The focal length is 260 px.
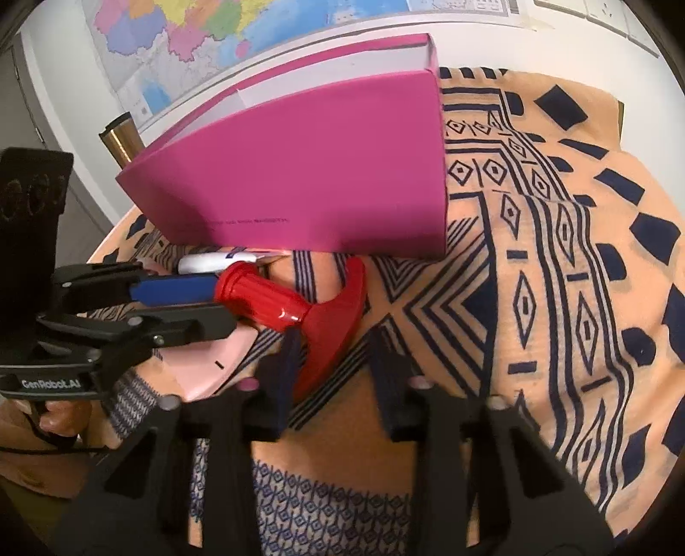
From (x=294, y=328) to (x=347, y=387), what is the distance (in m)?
0.038

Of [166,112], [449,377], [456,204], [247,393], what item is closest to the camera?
[247,393]

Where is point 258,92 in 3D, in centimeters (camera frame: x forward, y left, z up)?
(30.2, 12.0, 27.0)

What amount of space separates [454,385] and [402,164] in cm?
9.9

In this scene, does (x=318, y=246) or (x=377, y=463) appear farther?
(x=318, y=246)

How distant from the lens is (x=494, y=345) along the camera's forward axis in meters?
0.107

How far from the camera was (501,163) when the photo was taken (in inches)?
7.42

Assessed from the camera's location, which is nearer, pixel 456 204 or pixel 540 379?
pixel 540 379

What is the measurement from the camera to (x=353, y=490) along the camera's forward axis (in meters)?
0.084

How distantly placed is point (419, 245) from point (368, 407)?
9.0 cm

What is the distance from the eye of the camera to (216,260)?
6.74 inches

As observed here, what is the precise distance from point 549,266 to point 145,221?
50.8 centimetres

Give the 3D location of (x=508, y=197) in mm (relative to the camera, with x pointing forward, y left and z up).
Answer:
(154, -118, 55)

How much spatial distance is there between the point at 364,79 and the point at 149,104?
0.695m

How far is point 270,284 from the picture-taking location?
14.2cm

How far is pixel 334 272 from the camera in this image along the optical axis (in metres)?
0.164

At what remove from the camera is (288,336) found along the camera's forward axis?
0.108 metres

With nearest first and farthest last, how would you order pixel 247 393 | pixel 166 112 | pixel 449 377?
pixel 247 393, pixel 449 377, pixel 166 112

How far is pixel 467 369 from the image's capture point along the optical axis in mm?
105

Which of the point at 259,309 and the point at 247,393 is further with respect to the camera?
the point at 259,309

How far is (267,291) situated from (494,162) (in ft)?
0.708

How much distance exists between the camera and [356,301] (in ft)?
0.433

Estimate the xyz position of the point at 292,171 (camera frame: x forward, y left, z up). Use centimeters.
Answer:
(12.6, 2.6, 5.5)
